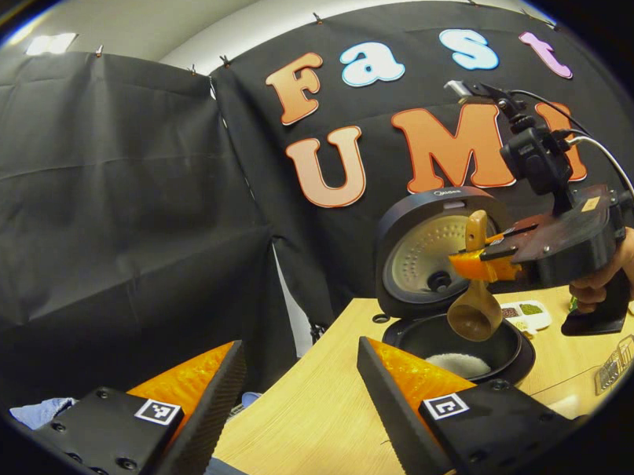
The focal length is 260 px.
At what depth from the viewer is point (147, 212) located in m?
0.596

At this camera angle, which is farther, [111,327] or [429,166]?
[429,166]

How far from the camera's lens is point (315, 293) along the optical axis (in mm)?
1167

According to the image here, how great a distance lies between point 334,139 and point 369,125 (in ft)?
0.455

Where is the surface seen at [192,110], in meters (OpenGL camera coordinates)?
(-0.500, 0.603, -0.818)

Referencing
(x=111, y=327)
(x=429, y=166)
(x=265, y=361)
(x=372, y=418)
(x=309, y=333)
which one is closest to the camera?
(x=372, y=418)

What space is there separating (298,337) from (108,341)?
3.275 ft

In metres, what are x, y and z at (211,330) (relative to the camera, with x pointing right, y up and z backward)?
(-0.349, -0.362, -0.742)

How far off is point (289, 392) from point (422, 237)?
408 mm

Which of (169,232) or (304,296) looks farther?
(304,296)

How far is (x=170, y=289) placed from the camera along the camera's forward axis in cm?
61.8

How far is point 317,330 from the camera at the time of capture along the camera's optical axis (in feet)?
4.048

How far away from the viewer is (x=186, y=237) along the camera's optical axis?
0.709 metres

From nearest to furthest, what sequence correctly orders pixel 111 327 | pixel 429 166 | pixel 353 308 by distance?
pixel 111 327 < pixel 429 166 < pixel 353 308

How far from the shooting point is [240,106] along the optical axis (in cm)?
94.7

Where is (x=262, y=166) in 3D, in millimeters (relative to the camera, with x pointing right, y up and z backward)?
(-222, 341, -994)

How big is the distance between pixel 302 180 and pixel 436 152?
0.498 metres

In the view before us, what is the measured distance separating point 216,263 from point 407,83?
0.934m

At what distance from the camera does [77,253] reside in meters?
0.387

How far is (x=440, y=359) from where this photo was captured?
38.0 cm

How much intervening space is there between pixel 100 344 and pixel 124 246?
305 mm

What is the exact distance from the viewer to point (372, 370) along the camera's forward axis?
0.109m

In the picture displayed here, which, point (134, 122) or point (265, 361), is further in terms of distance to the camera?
point (265, 361)
